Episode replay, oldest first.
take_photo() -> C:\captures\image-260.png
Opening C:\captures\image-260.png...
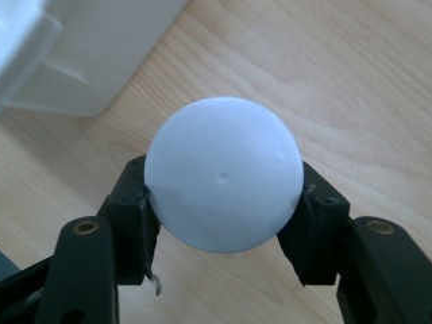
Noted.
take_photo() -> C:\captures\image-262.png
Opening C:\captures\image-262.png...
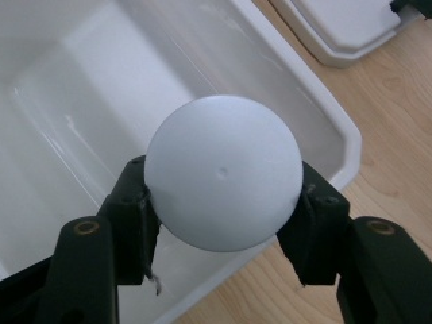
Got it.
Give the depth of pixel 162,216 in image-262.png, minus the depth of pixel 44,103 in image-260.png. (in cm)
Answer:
-5.0
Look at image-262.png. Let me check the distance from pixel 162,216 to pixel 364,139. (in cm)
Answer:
23.3
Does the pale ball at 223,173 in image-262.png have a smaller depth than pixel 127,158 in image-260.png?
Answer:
Yes.
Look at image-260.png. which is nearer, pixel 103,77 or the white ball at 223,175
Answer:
white ball at 223,175
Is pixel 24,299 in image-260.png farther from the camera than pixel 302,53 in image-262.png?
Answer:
No.
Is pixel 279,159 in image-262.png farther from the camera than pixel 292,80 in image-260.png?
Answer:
No.
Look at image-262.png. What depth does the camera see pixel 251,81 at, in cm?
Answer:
23.5
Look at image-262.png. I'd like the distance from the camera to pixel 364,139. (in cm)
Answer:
26.3
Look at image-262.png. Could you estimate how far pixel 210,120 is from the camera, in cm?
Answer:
8.1
